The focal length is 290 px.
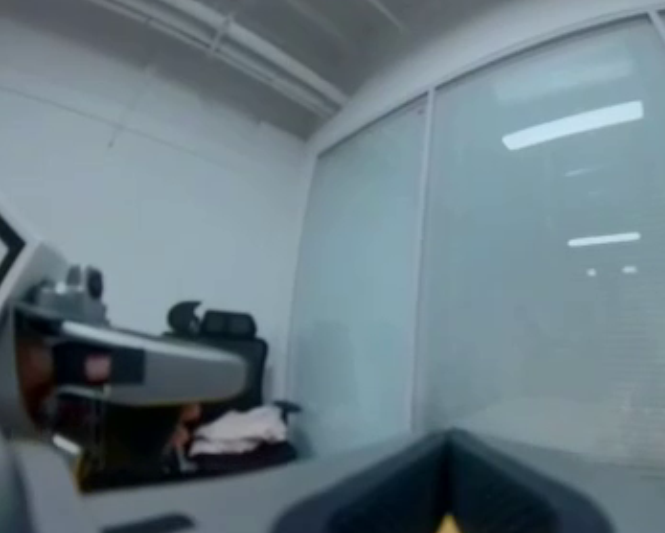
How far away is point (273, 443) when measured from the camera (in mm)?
1515

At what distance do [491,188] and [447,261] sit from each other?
0.331 metres

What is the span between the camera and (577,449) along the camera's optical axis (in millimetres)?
500

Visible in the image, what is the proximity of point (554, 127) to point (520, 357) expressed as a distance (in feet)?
2.753

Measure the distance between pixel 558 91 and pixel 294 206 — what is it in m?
1.927

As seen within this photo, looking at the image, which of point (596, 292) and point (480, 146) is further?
point (480, 146)

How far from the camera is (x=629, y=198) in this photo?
0.525m

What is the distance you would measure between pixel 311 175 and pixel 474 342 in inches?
71.57

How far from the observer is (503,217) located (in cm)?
88.5

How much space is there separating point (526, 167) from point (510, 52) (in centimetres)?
67.1

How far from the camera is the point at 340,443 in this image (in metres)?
1.392

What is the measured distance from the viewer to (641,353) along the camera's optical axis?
1.398ft

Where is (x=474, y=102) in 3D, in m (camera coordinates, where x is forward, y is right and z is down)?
(1.126, 0.586, -0.776)

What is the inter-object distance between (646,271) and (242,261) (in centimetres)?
216.4

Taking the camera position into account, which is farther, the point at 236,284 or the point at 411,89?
the point at 236,284

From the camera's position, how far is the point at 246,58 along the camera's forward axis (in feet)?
6.397

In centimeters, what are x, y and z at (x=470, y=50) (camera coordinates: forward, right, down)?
(123.4, 62.1, -117.6)

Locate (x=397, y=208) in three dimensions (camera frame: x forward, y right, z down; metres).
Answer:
(1.372, 0.302, -0.287)

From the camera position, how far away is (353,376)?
4.569 ft

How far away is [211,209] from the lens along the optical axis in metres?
2.055

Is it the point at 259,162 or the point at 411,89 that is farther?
the point at 259,162

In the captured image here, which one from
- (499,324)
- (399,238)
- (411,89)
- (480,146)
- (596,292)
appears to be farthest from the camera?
(411,89)

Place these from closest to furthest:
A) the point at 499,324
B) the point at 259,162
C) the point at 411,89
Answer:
the point at 499,324
the point at 411,89
the point at 259,162
